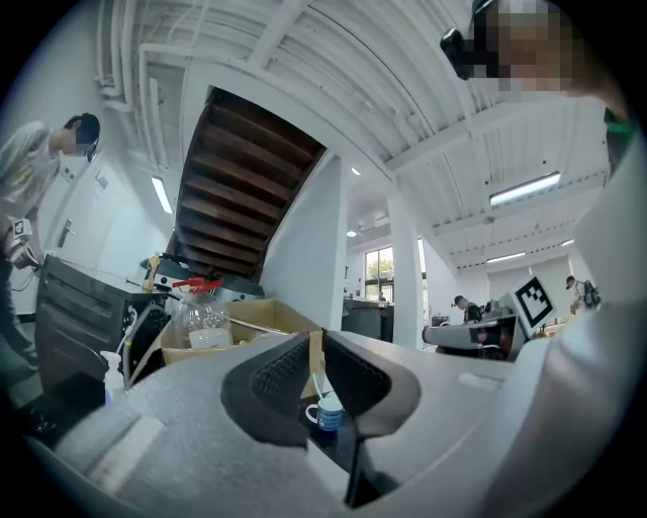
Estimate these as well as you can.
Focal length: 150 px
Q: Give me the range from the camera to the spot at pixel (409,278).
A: 141.3 centimeters
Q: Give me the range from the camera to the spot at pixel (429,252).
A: 589.1 centimeters
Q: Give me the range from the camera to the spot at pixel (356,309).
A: 116.0 centimeters
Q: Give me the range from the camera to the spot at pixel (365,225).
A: 726.6 centimeters
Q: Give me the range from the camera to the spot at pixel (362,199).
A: 558.6 centimeters
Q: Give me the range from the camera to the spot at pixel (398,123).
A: 115.2 centimeters
